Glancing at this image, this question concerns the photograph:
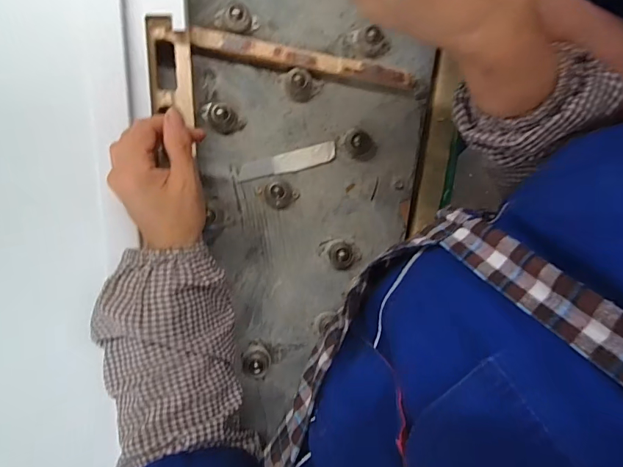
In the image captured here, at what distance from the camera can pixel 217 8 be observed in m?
0.429

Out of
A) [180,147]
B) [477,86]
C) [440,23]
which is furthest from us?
[180,147]

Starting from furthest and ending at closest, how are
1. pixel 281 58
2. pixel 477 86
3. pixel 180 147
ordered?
pixel 281 58 > pixel 180 147 > pixel 477 86

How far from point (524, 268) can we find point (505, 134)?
107mm

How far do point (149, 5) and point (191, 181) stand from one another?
17.8 centimetres

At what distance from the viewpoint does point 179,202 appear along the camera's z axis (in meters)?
0.332

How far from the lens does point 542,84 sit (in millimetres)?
278

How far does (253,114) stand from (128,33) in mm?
133

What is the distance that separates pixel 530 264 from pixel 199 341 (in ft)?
0.823

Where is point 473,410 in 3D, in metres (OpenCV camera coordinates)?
(0.077, 0.085, 0.203)

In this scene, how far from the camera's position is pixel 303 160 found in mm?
447

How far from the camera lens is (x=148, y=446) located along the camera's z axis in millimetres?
336

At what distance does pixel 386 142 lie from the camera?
1.510 ft

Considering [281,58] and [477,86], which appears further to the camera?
[281,58]

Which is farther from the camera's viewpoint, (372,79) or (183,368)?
(372,79)

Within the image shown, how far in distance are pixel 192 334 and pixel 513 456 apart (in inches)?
9.52

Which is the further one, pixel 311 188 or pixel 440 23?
pixel 311 188

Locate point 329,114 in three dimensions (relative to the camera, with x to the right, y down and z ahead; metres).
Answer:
(0.019, -0.127, 0.450)

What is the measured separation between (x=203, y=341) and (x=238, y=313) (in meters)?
0.104

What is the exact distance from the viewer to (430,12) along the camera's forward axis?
0.805ft

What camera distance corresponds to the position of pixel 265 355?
0.457 meters

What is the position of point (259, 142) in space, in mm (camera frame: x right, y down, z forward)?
(-55, -96, 447)

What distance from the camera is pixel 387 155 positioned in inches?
18.17
